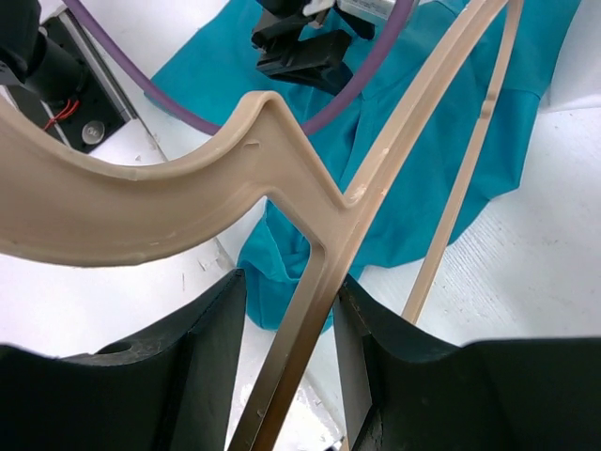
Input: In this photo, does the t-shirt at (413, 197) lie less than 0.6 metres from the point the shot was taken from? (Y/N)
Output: Y
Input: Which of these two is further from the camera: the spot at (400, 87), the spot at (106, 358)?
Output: the spot at (400, 87)
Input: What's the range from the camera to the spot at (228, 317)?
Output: 0.110 metres
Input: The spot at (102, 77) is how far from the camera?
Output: 0.447 metres
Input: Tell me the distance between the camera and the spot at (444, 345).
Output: 0.073 metres
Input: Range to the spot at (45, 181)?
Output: 0.063 metres
